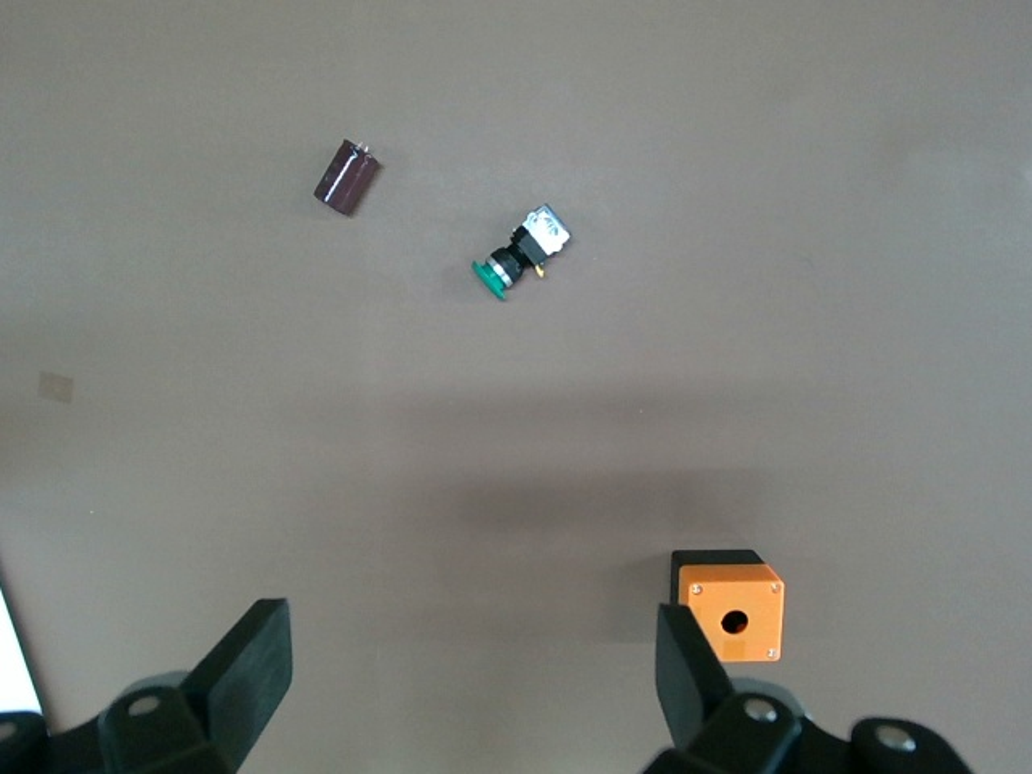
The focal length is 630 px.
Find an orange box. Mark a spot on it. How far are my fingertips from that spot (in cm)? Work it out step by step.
Where the fingertips would meet: pixel (478, 616), depth ≈ 16.4 cm
Orange box: pixel (732, 592), depth ≈ 50.2 cm
Forward = object depth − fingertip depth = 50.2 − 16.4 = 33.8 cm
Right of the fingertips ≈ 18.3 cm
Down from the fingertips ≈ 10.4 cm
Total distance = √(forward² + right² + down²) = √(33.8² + 18.3² + 10.4²) = 39.8 cm
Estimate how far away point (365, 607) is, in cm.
57.1
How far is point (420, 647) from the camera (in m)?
0.577
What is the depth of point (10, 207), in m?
0.514
